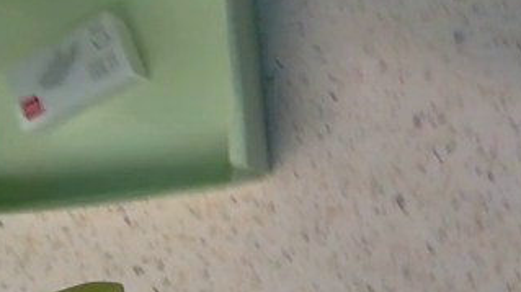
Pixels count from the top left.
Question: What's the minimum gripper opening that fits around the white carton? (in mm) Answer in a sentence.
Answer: To fit around the white carton, the fingers should spread 32 millimeters.

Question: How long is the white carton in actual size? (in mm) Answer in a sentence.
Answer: The longest visible dimension of the white carton is 55 millimeters.

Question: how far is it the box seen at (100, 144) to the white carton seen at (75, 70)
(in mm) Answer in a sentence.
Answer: Measured point to point, the box and the white carton are 34 millimeters apart.

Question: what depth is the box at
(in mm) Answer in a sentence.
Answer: The distance from the camera to the box comes out to 275 millimeters.

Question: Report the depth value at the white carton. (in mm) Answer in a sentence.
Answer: From the lens, the white carton is about 265 millimeters away.

